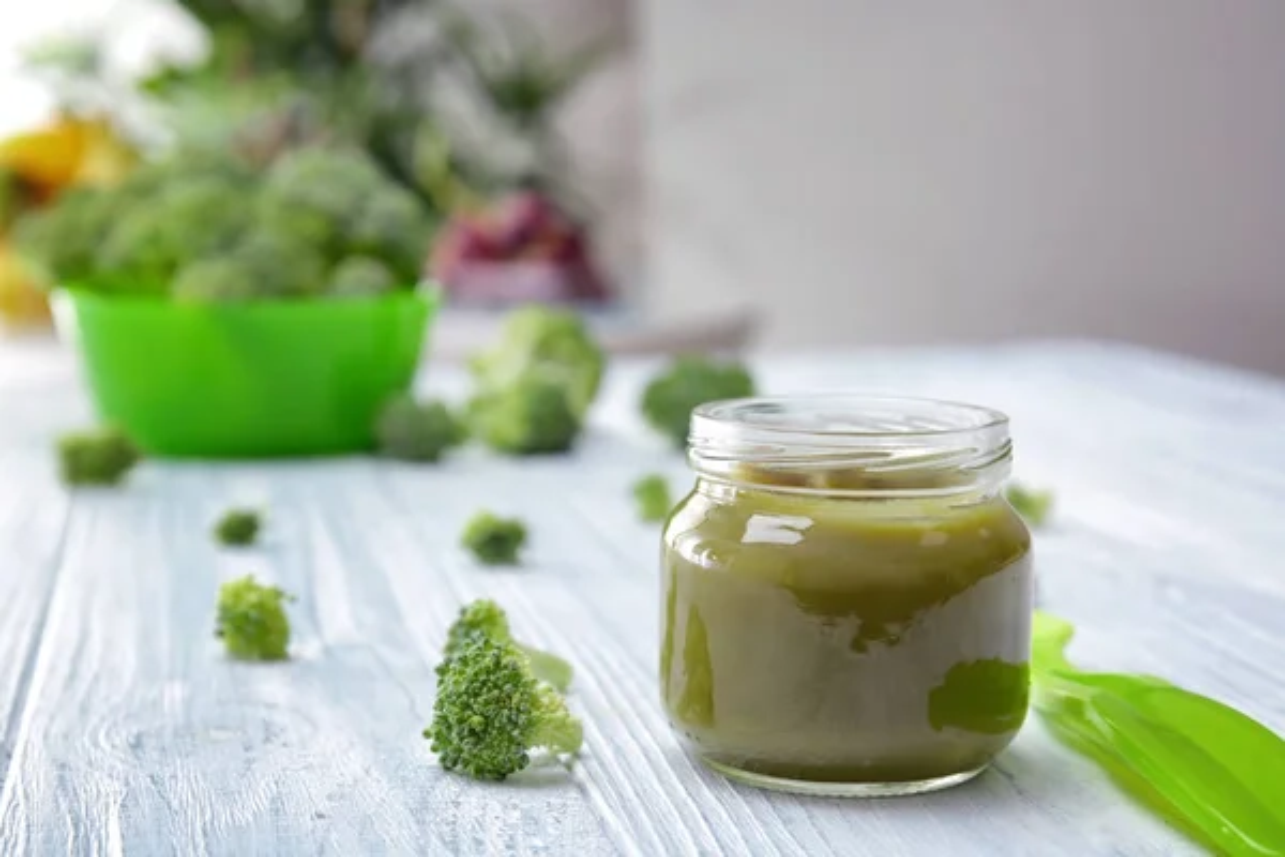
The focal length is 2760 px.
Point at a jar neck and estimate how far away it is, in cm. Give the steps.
Location: (851, 448)
Edges: (692, 444), (1009, 453)
Apparent size = √((1009 − 692)² + (453 − 444)²) = 317 px
Physical size ≈ 5.4 cm
Depth = focal length × physical size / apparent size = 2760 × 5.4 / 317 = 47.0 cm
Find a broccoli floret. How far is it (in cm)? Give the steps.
Location: (497, 712)
Edges: (437, 684), (579, 750)
Apparent size = √((579 − 437)² + (750 − 684)²) = 157 px
Physical size ≈ 2.7 cm
Depth = focal length × physical size / apparent size = 2760 × 2.7 / 157 = 47.5 cm
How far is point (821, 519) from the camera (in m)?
0.465
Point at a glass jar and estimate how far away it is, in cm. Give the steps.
Location: (844, 594)
Edges: (844, 791), (849, 397)
Apparent size = √((849 − 844)² + (791 − 397)²) = 394 px
Physical size ≈ 6.6 cm
Depth = focal length × physical size / apparent size = 2760 × 6.6 / 394 = 46.2 cm
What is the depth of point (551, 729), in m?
0.482
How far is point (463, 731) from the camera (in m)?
0.475
